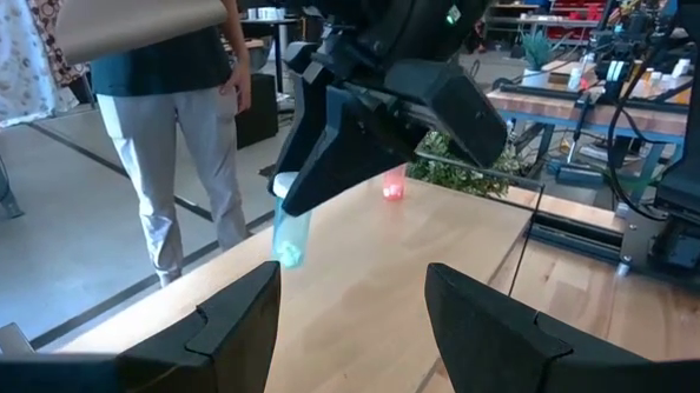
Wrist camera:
Prompt: In the horizontal range covered by the pink bottle at (397, 181) and the white cap at (284, 178), is the pink bottle at (397, 181) at the left or right end?
Response: right

Prompt: If the camera moved only as far as the pink bottle at (397, 181) is away, would it still fall short of the white cap at (284, 178)?
Response: no

Prompt: Seen from the wrist camera, if a straight sideways move brings the gripper against the pink bottle at (397, 181), which side of the pink bottle at (397, 181), right or left, stays untouched?
Response: right

Prompt: Subtracting the camera distance of the pink bottle at (397, 181) from that of the pale blue-green medicine bottle at (290, 225), is the result positive or negative?
Response: negative

